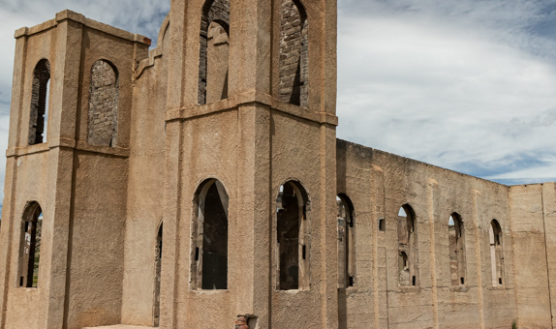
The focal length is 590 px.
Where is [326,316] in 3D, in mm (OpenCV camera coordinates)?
(947, 2950, 11313)

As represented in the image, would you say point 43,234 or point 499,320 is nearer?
point 43,234

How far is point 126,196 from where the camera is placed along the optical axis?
52.4 feet

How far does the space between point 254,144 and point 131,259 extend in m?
6.69

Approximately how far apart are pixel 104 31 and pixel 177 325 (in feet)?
28.6

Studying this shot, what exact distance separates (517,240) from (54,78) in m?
15.0

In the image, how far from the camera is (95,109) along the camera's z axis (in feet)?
57.2

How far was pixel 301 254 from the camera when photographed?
1160cm

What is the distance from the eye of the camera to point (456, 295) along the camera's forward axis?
16.2 meters

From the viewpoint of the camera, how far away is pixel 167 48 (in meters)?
15.4

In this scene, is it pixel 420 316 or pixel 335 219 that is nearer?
pixel 335 219

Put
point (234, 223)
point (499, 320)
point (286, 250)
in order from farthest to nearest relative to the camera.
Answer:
point (499, 320)
point (286, 250)
point (234, 223)

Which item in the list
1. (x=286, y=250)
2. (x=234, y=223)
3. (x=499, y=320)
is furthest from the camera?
(x=499, y=320)

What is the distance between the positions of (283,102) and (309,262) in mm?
3364

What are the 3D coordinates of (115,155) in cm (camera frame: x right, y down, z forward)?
(-436, -25, 1589)

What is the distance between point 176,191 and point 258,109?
92.2 inches

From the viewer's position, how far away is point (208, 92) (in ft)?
47.2

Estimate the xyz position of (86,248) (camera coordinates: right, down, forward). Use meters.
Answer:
(-4.85, 2.12, 14.96)

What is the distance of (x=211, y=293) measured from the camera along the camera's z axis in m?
10.7

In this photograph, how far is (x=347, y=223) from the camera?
1413 centimetres

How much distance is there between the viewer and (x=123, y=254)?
51.4ft

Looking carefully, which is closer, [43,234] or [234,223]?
[234,223]

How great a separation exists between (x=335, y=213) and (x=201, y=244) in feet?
9.06
